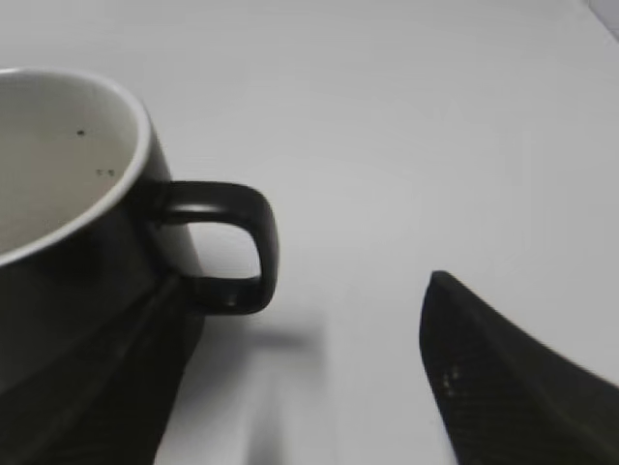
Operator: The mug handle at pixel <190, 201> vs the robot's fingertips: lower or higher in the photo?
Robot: higher
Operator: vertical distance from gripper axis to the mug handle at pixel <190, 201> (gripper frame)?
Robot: 0.025 metres up
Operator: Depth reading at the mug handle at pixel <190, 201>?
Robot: 0.126 metres
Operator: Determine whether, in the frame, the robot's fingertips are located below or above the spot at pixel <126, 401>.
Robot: above
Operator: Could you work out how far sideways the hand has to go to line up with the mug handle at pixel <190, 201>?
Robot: 0.031 metres to the left
